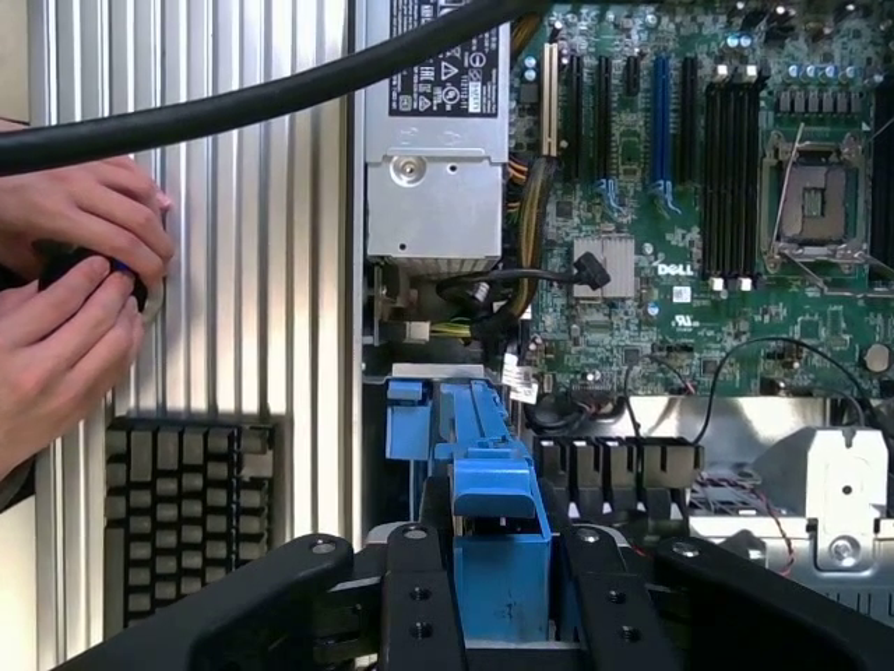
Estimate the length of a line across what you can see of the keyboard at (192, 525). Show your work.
Actual span ~ 11.9 cm
Opposite edges: (106, 525), (271, 525)
Span in pixels = 271 - 106 = 165 px
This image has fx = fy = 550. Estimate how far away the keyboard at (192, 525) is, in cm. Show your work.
Depth = focal length * actual span / span in pixels = 550 * 11.9 / 165 = 39.7 cm
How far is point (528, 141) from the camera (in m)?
0.398
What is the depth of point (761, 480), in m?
0.373
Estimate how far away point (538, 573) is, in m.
0.111
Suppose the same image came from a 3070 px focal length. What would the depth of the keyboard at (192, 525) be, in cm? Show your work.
Depth = focal length * actual span / span in pixels = 3070 * 11.9 / 165 = 221.4 cm
